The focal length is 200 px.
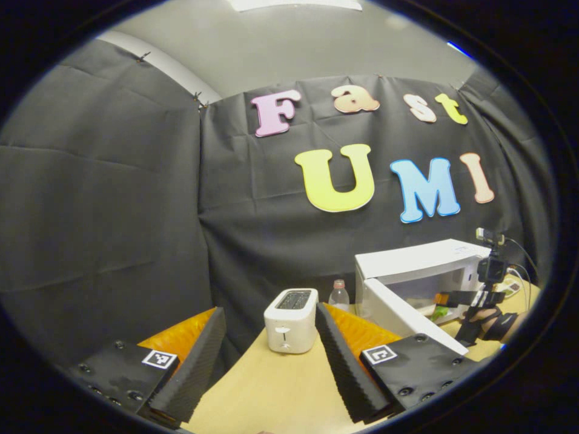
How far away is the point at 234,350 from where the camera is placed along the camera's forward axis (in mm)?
833

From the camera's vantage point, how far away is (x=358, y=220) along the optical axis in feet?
2.63

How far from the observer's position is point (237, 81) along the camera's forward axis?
2.04 meters

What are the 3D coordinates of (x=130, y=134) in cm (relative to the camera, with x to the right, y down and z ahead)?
(-62.3, -38.9, 51.3)

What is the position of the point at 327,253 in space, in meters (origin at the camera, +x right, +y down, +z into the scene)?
(0.166, 0.174, 0.802)

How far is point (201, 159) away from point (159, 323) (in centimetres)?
94.1

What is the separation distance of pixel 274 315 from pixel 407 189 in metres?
0.80

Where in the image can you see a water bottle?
[339, 295]

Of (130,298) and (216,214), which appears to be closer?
(130,298)

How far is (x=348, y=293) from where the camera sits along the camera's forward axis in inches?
29.88

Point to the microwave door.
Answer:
[406, 316]

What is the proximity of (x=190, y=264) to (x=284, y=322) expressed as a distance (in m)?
0.51

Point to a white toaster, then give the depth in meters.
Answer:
(291, 320), 0.439 meters

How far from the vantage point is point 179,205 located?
748 mm

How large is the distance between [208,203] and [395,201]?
0.89 m

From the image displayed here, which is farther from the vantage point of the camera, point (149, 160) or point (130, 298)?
point (149, 160)

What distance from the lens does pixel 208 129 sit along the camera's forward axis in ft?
3.27

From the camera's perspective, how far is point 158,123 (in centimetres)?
67.1

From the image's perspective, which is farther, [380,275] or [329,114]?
[329,114]

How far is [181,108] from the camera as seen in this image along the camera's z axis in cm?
84.4
